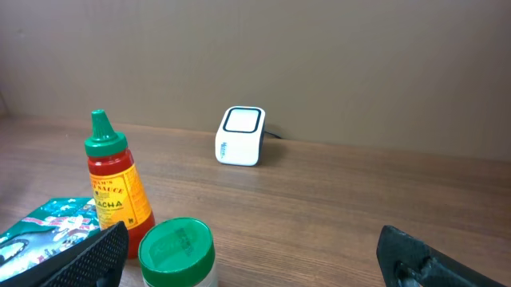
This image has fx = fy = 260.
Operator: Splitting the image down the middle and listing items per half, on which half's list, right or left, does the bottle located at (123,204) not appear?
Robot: right
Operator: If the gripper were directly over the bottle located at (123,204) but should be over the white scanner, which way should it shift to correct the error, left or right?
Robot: right
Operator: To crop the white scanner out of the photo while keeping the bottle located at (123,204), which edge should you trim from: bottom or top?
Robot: top
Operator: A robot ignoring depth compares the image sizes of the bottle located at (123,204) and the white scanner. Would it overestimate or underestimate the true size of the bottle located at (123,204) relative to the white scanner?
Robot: overestimate
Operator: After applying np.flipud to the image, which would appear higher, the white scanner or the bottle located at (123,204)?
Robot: the bottle
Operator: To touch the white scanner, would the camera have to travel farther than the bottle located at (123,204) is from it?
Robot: yes
